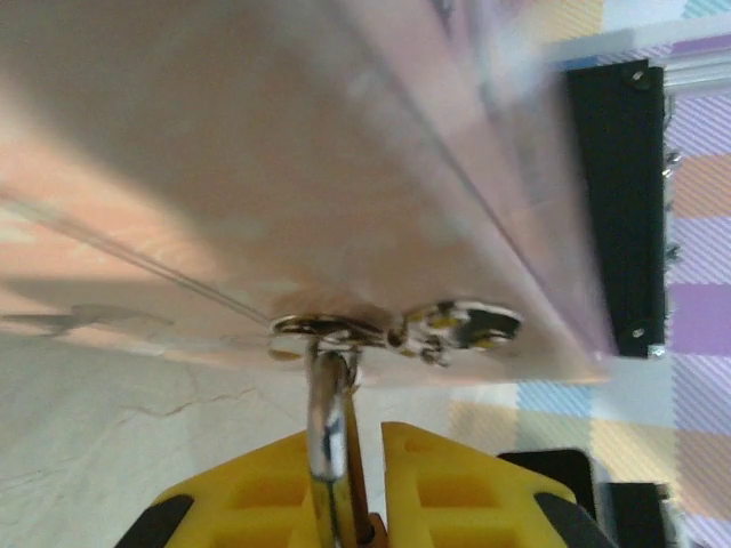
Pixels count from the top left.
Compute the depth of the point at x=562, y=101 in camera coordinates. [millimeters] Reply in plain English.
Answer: The z-distance from the camera to the point at x=562, y=101 is 465 millimeters.
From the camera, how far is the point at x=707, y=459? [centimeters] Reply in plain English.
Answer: From the viewpoint of this photo, the point at x=707, y=459 is 49.6 centimeters away.
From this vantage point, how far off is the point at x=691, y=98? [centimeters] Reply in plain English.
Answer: In camera coordinates, the point at x=691, y=98 has a depth of 61.7 centimeters.
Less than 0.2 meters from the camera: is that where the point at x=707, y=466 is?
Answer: No
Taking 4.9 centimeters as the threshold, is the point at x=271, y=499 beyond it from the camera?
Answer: Yes
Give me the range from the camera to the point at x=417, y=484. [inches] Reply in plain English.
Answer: Looking through the camera, the point at x=417, y=484 is about 2.7 inches away.
